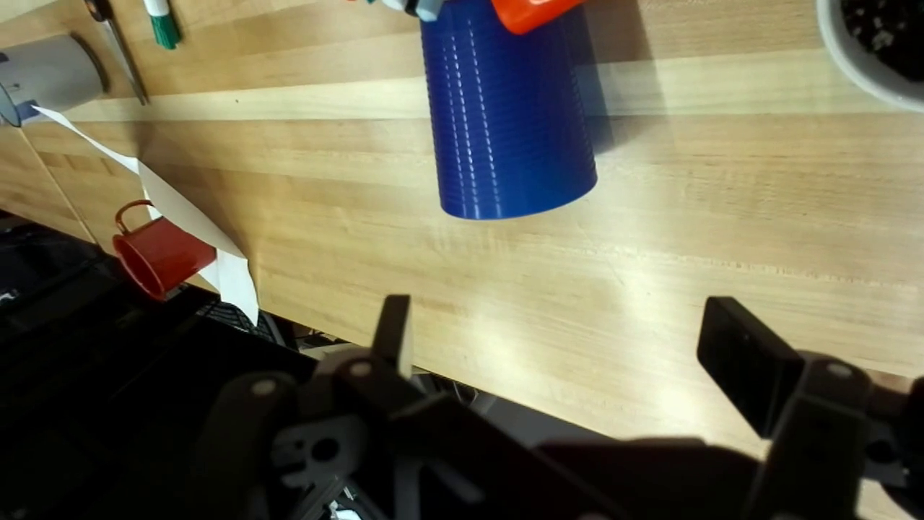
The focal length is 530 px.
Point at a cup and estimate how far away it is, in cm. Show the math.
Position in the image: (509, 123)
Edge pixels: (430, 112), (579, 98)
Span in the image = √((579 - 430)² + (112 - 98)²) = 150 px
Actual span ≈ 6.9 cm
Depth = focal length · actual span / span in the image = 530 · 6.9 / 150 = 24.4 cm
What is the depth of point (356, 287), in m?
0.515
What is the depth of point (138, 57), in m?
0.508
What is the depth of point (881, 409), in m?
0.110
